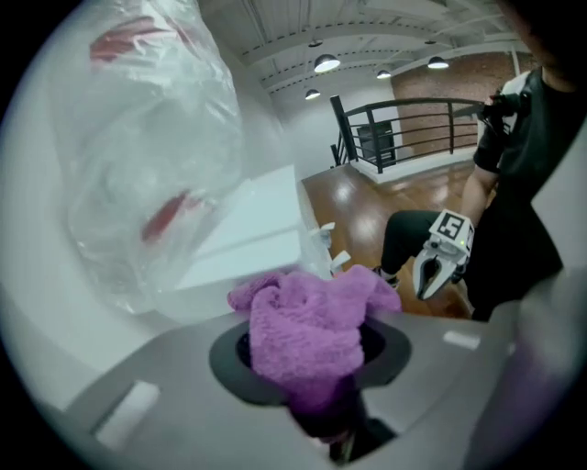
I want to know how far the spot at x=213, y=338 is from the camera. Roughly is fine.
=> roughly 5 cm
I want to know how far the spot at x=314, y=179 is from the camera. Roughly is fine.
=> roughly 220 cm
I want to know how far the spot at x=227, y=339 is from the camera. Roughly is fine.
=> roughly 6 cm
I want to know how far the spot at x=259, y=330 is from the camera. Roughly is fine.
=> roughly 6 cm
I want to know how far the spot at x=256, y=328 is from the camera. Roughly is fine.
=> roughly 6 cm
